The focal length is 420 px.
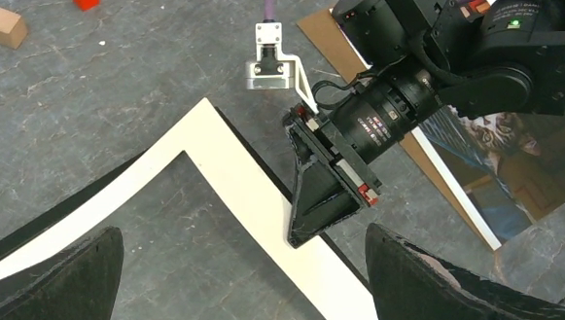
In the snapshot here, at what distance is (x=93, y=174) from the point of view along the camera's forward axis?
0.448 metres

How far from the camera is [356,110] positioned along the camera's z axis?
0.351 meters

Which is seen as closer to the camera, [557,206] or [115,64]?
[115,64]

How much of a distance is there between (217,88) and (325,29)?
0.625 feet

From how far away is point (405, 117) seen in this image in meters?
0.349

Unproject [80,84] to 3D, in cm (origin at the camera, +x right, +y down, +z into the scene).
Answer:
(-24.2, -9.1, 48.8)

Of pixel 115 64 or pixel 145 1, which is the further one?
pixel 145 1

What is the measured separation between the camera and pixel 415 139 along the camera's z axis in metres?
0.575

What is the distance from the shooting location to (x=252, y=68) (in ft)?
1.134

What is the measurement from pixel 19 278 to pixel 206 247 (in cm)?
36.5

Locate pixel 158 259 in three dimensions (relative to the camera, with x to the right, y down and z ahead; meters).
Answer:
(-0.131, 0.105, 0.430)

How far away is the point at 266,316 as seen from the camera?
0.435 meters

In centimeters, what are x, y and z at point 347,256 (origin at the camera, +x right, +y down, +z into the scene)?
(7.4, 11.1, 48.6)

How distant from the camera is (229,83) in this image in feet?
1.773

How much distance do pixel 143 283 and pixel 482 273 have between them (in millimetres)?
398

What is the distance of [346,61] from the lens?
0.601m

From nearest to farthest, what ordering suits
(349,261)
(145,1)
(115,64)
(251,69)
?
(251,69) < (349,261) < (115,64) < (145,1)

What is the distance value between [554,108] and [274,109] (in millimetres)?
313

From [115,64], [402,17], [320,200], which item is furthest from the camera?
[115,64]

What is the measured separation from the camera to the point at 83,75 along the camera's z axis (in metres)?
0.493

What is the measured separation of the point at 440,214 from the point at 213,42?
1.199 feet

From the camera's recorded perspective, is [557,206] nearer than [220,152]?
No

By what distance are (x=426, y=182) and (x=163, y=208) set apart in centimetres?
33.1
